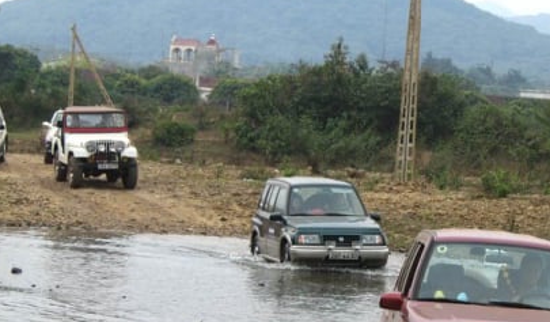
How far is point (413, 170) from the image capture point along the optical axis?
3855 centimetres

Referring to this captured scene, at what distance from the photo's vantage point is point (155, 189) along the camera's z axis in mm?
35401

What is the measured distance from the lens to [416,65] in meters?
37.6

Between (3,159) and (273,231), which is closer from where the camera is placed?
(273,231)

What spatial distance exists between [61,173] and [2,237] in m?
11.7

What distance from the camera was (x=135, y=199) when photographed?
32.2 metres

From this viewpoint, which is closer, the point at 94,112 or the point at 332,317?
the point at 332,317

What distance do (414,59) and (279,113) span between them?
20414 mm

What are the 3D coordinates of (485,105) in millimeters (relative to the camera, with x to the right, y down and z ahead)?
(9595, -2543, 58860)

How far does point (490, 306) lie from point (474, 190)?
2531cm

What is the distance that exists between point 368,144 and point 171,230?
23.8m

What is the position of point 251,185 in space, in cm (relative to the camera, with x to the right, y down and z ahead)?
(-67, 71, 3768)

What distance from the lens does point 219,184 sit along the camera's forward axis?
38.0m

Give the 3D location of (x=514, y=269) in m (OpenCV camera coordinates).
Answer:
(1.92, 0.87, 10.33)

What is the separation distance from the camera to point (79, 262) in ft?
67.5

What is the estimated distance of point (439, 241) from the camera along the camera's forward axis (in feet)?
34.3

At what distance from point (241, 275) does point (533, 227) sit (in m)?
9.08

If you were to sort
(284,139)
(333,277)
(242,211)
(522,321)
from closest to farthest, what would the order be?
(522,321)
(333,277)
(242,211)
(284,139)

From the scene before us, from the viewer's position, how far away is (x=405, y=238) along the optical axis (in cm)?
2545

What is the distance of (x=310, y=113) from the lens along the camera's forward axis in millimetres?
57433

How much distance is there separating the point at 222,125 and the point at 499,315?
50.3 metres

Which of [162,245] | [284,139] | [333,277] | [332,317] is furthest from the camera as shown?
[284,139]
